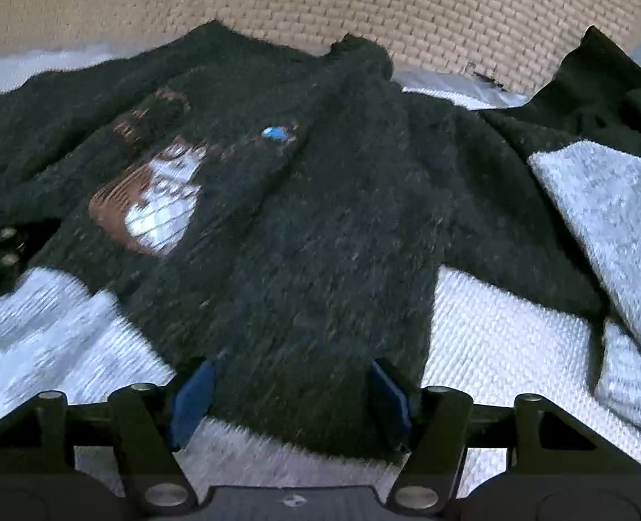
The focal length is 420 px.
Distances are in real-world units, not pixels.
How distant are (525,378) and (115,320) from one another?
0.617 feet

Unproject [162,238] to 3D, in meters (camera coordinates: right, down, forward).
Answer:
(-0.083, -0.012, 0.211)

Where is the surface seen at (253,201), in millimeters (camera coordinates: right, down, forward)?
(-37, -33, 232)

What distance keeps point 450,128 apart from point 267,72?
19.0 centimetres

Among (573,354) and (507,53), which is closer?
(573,354)

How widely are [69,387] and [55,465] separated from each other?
0.309ft

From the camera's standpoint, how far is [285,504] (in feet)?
0.192

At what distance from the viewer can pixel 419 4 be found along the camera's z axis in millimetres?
422

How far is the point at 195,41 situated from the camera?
428mm

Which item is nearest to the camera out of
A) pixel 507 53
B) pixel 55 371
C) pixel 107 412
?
pixel 107 412

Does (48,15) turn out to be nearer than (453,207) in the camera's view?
No

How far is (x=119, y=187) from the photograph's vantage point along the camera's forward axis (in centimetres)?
23.3

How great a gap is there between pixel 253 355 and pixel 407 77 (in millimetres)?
387

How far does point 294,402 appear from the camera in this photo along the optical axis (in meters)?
0.157

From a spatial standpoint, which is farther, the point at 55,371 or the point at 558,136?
the point at 558,136

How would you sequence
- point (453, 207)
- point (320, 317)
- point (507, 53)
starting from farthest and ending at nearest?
point (507, 53), point (453, 207), point (320, 317)

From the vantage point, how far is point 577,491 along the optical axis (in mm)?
55

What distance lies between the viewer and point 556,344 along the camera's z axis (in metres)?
0.194

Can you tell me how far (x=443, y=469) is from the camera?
0.068m

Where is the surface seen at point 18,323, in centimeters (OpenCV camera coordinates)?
(-13.2, 2.7, 15.1)

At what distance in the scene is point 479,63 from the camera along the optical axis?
44.1cm

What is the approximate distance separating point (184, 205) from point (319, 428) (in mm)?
142

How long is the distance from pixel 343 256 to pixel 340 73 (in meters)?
0.210
